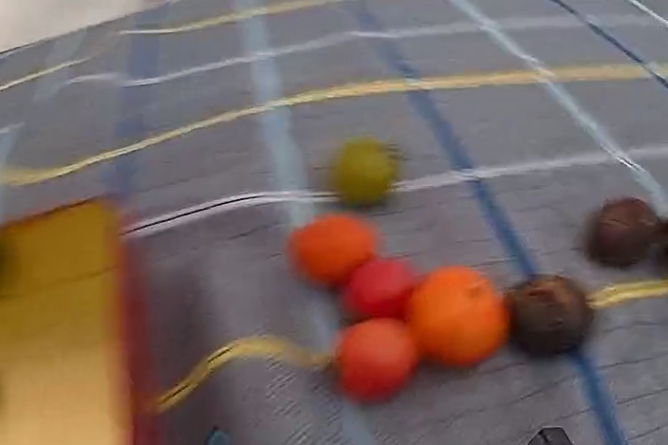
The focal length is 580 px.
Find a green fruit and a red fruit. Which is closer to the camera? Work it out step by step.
Green fruit: pixel (364, 169), depth ~ 29.6 cm
Red fruit: pixel (380, 285), depth ~ 24.5 cm
Depths: 24.5 < 29.6
Closer: red fruit
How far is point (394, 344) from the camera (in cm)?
22.1
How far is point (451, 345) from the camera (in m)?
0.226
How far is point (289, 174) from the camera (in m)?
0.326
